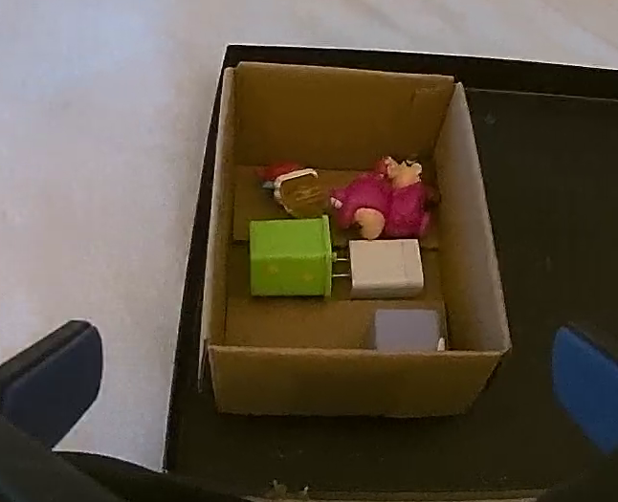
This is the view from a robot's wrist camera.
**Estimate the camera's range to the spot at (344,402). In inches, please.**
approximately 15.0 in

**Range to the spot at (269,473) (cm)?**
approximately 39.7 cm

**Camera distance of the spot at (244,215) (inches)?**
approximately 18.9 in

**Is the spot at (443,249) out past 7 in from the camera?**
yep

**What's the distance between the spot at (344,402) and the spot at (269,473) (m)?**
approximately 0.064 m

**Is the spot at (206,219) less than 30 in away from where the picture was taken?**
yep

